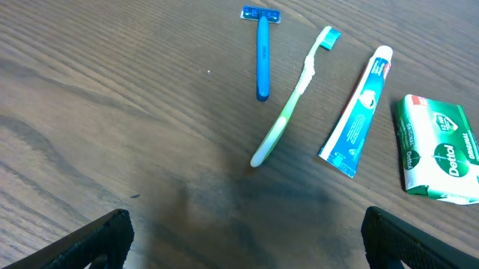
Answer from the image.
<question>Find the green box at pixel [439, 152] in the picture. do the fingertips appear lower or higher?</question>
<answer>In the picture, the fingertips appear lower than the green box at pixel [439, 152].</answer>
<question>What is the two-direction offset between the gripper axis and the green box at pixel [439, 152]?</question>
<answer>In the gripper frame, pointing the fingers straight at the green box at pixel [439, 152] calls for a shift of 15.4cm right and 2.1cm down.</answer>
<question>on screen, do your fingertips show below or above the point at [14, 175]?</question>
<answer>In the photo, the fingertips are below the point at [14, 175].</answer>
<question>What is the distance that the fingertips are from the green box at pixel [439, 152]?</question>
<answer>It's 18.0cm.</answer>
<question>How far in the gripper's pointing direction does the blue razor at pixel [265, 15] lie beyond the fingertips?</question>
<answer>Something like 21.6cm.</answer>
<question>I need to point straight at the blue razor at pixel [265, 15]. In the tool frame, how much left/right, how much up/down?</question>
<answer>It's 2.6cm right and 7.4cm up in the gripper's frame.</answer>
